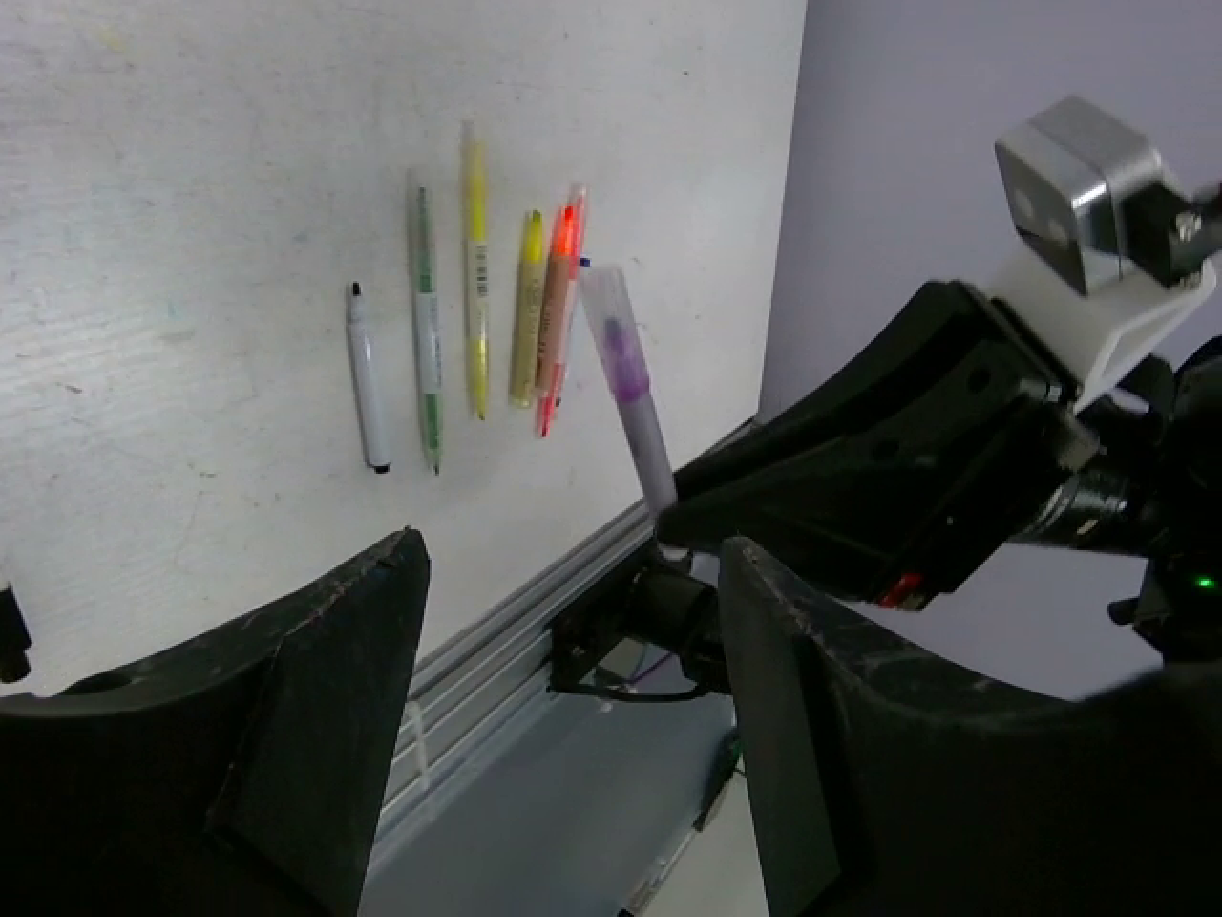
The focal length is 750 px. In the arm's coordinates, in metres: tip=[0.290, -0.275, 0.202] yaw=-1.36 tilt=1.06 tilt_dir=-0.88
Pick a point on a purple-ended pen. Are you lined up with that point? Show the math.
Purple-ended pen: at (634, 377)
Going straight down, the gripper lands at: (94, 377)
Gap right in the picture ≈ 0.061 m
Gap up in the picture ≈ 0.013 m
Picture right, in the arm's axes = (cos(yaw), sin(yaw)) = (cos(-1.36), sin(-1.36)) = (0.209, -0.978)
Picture up, in the arm's axes = (-sin(yaw), cos(yaw)) = (0.978, 0.209)
Move = gap right × picture right + gap up × picture up = 0.061 × (0.209, -0.978) + 0.013 × (0.978, 0.209) = (0.025, -0.057) m
Goal = tip + move = (0.290, -0.275) + (0.025, -0.057) = (0.315, -0.332) m
Distance to move = √(0.025² + (-0.057)²) = 0.062 m
Lined up (within 0.02 m)? 0.062 ≥ 0.02, so no
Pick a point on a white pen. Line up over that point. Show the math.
White pen: at (375, 438)
Going straight down, the gripper lands at: (94, 377)
Gap right in the picture ≈ 0.103 m
Gap up in the picture ≈ -0.060 m
Picture right, in the arm's axes = (cos(yaw), sin(yaw)) = (cos(-1.36), sin(-1.36)) = (0.209, -0.978)
Picture up, in the arm's axes = (-sin(yaw), cos(yaw)) = (0.978, 0.209)
Move = gap right × picture right + gap up × picture up = 0.103 × (0.209, -0.978) + (-0.060) × (0.978, 0.209) = (-0.037, -0.113) m
Goal = tip + move = (0.290, -0.275) + (-0.037, -0.113) = (0.253, -0.388) m
Distance to move = √((-0.037)² + (-0.113)²) = 0.119 m
Lined up already (within 0.02 m)? 0.119 ≥ 0.02, so no
